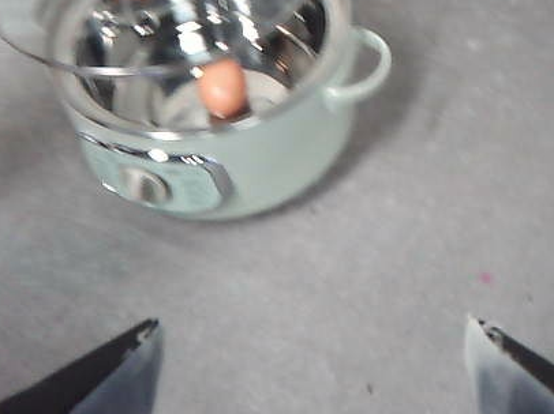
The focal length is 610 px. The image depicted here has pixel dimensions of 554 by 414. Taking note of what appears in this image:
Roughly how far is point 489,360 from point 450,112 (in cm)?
49.1

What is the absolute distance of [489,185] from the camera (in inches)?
20.86

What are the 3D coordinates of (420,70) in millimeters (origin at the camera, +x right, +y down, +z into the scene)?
(143, -137, 606)

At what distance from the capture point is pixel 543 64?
1.940ft

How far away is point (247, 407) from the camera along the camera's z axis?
46.0 cm

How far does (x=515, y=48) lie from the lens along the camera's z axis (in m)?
0.61

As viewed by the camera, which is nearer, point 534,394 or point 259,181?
point 534,394

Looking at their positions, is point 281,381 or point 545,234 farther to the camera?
point 545,234

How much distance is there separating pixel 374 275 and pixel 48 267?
277 millimetres

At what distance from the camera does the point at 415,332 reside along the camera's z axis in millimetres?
472

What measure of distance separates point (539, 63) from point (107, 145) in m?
0.41

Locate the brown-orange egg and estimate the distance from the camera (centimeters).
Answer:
[224, 87], 52.0 centimeters

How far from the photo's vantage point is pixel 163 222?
0.55 m

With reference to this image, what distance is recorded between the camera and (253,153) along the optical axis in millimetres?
452

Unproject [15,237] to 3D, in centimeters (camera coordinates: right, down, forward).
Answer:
(-22.8, 2.7, 56.2)

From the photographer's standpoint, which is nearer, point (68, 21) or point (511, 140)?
point (68, 21)

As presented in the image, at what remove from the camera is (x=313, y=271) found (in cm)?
51.0

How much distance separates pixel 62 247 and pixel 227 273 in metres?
0.15
